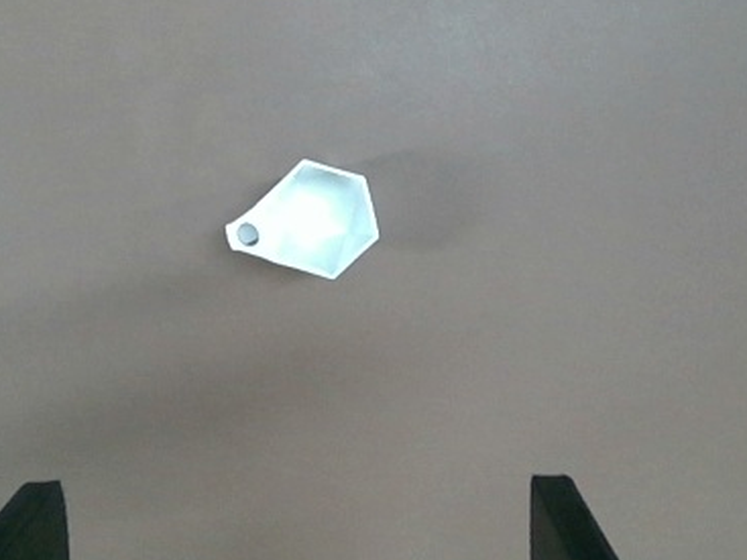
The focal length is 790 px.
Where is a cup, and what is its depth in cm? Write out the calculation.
Pixel: (306, 218)
Opposite edges: (256, 202), (378, 236)
Span in pixels = √((378 - 256)² + (236 - 202)²) = 127 px
True span ≈ 10.0 cm
Distance from the camera = focal length · true span / span in pixels = 790 · 10.0 / 127 = 62.2 cm
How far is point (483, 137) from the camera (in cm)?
64.6
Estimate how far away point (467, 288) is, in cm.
66.0
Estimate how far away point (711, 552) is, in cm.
68.3
